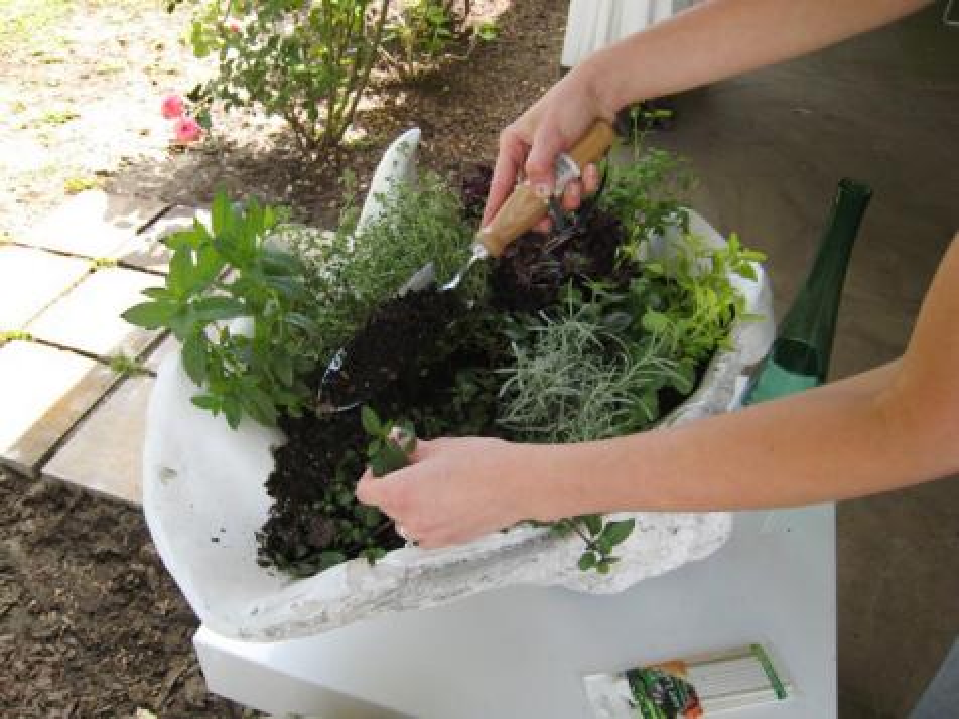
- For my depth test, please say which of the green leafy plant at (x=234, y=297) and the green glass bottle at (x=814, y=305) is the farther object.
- The green glass bottle
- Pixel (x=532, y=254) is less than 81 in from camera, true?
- Yes
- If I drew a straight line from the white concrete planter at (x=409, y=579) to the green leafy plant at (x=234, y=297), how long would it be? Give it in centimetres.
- 26.0 cm
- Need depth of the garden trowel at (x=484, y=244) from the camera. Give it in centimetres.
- 103.9 cm
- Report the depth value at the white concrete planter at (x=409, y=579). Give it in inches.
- 36.3 in
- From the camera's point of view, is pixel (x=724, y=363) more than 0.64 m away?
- Yes
